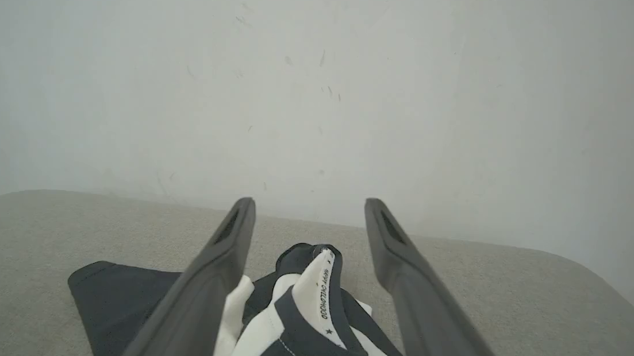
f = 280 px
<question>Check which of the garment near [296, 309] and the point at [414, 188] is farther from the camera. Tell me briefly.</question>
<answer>I'd go with the point at [414, 188].</answer>
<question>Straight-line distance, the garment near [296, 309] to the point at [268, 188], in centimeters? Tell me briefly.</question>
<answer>Close to 45.1 cm.</answer>
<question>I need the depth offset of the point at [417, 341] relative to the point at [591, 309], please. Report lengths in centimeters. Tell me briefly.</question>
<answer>Just about -26.4 cm.</answer>
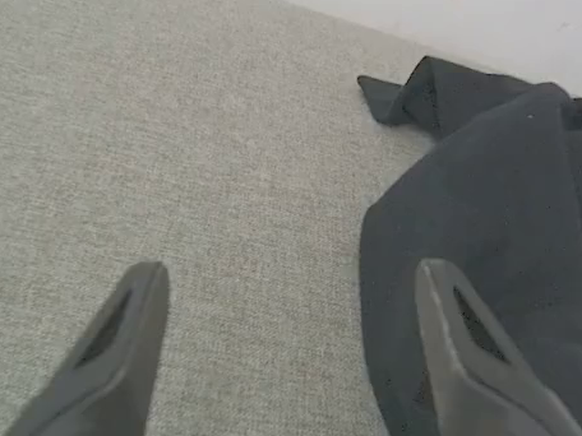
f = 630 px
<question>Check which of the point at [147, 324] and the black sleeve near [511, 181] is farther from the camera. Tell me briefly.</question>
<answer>I'd go with the black sleeve near [511, 181].</answer>
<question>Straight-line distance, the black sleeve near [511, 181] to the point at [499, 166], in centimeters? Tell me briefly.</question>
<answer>Close to 0.7 cm.</answer>
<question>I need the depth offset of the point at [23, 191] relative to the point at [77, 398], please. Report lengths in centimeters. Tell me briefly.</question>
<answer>Just about 12.9 cm.</answer>
